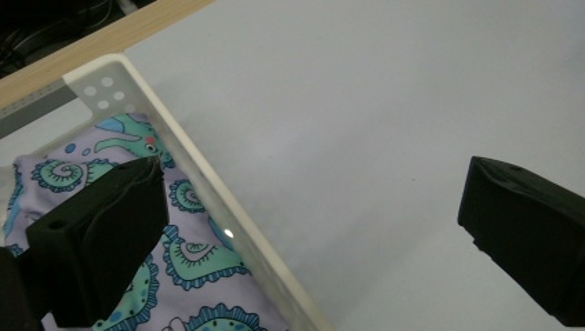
Given the point at (131, 21) and the point at (264, 99), the farther one from the lens is the point at (131, 21).
Given the point at (104, 101) and the point at (436, 13), the farther one from the lens is the point at (436, 13).
Given the point at (458, 179) and the point at (422, 50), the farther one from the lens is the point at (422, 50).
The point at (294, 210) appears at a camera distance of 23 cm.
The estimated distance from the point at (104, 101) to the point at (458, 179) is 29 cm.
